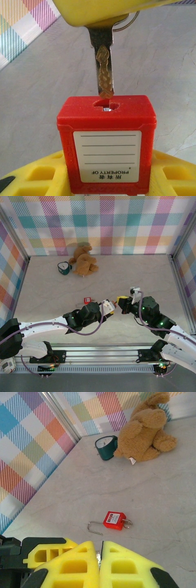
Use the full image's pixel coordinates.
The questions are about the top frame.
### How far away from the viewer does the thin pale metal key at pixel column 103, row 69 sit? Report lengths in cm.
6.8

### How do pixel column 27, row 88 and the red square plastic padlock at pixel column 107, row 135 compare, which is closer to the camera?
red square plastic padlock at pixel column 107, row 135

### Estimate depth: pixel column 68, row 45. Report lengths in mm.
516

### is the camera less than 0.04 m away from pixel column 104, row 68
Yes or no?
No

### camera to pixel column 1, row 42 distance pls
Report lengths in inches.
21.4

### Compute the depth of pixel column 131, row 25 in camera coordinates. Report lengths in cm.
47.0

